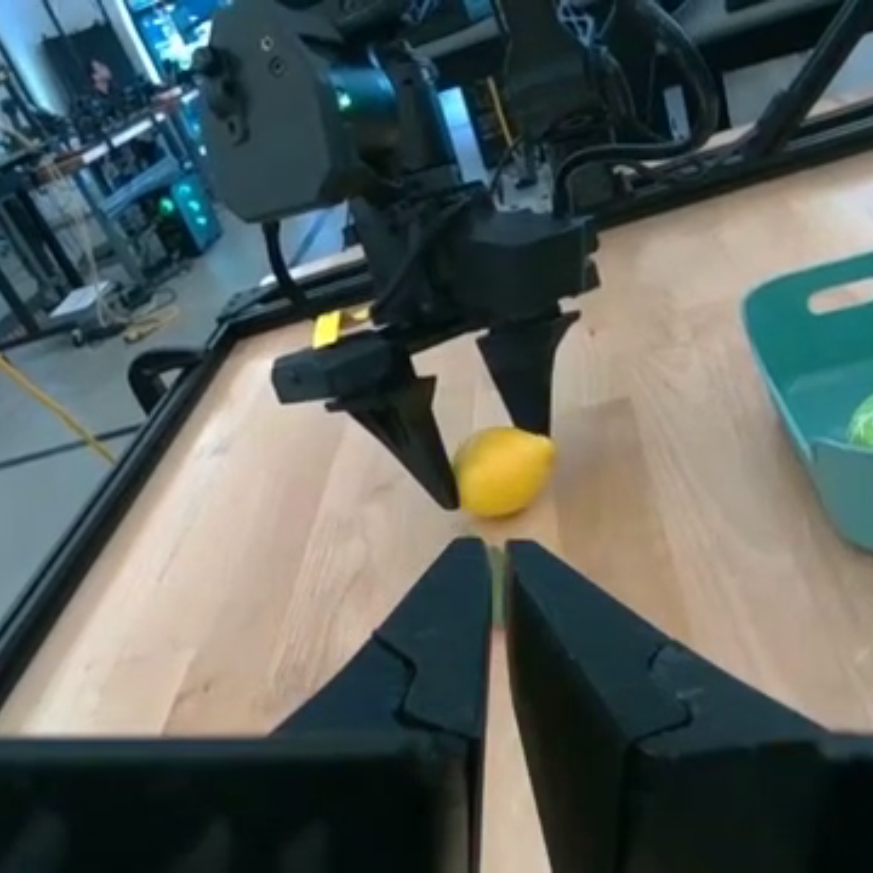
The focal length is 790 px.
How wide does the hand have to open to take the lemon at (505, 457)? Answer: Approx. 4.7 cm.
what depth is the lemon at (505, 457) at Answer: Approx. 38.3 cm.
